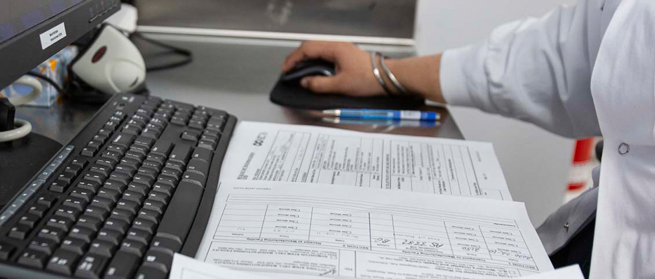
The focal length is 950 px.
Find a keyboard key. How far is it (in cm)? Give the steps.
Pixel: (180, 212)
Edge pixels: (169, 237), (193, 184)
Size in the image = √((193 − 169)² + (237 − 184)²) = 58 px
True size ≈ 4.9 cm
Distance = focal length × true size / size in the image = 950 × 4.9 / 58 = 80.3 cm
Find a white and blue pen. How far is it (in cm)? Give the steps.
Pixel: (382, 113)
Edge pixels: (323, 112), (439, 116)
Size in the image = √((439 − 323)² + (116 − 112)²) = 116 px
True size ≈ 13.6 cm
Distance = focal length × true size / size in the image = 950 × 13.6 / 116 = 111.4 cm
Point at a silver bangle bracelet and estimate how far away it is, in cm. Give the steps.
Pixel: (378, 73)
Edge pixels: (370, 52), (386, 93)
Size in the image = √((386 − 370)² + (93 − 52)²) = 44 px
True size ≈ 5.4 cm
Distance = focal length × true size / size in the image = 950 × 5.4 / 44 = 116.6 cm
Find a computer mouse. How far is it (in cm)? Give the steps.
Pixel: (308, 70)
Edge pixels: (279, 77), (333, 64)
Size in the image = √((333 − 279)² + (77 − 64)²) = 56 px
True size ≈ 6.9 cm
Distance = focal length × true size / size in the image = 950 × 6.9 / 56 = 117.1 cm
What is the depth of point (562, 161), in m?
1.661
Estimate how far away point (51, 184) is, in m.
0.799
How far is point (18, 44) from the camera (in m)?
0.817
